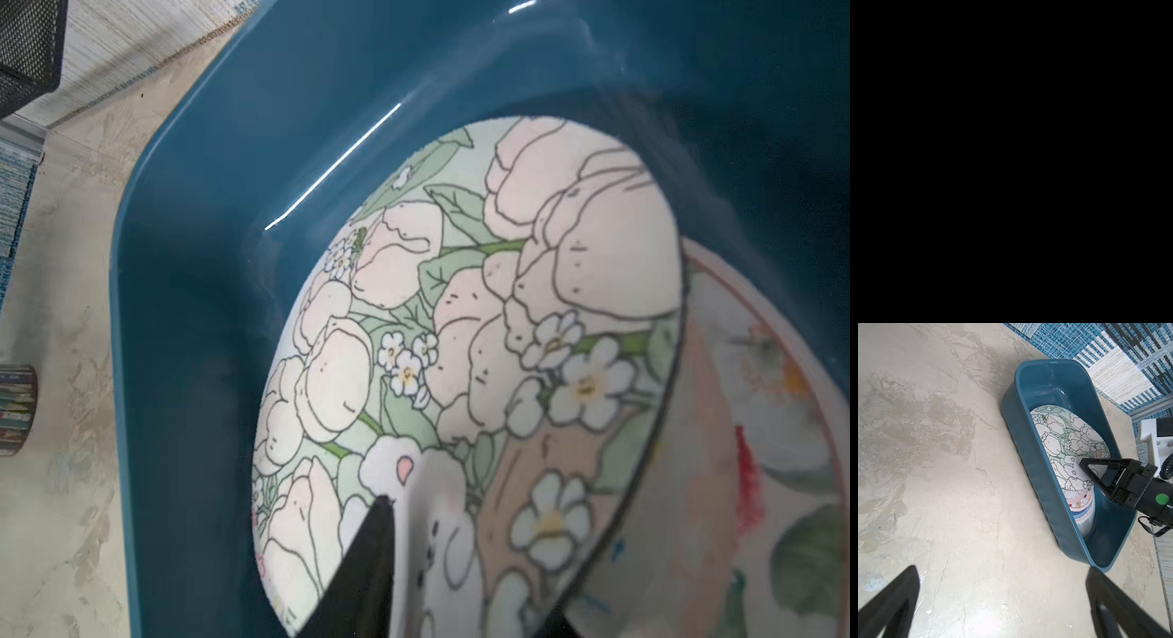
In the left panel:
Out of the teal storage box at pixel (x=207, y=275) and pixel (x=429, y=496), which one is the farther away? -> Looks like the teal storage box at pixel (x=207, y=275).
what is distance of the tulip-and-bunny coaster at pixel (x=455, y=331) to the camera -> I'd estimate 11.8 cm.
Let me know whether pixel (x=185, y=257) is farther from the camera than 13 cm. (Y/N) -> Y.
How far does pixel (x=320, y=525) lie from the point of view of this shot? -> About 13.3 cm.
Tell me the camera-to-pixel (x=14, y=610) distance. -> The depth is 31.7 cm.
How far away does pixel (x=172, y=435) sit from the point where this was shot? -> 15.9 cm from the camera.
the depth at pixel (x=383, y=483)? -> The camera is 11.7 cm from pixel (x=383, y=483).
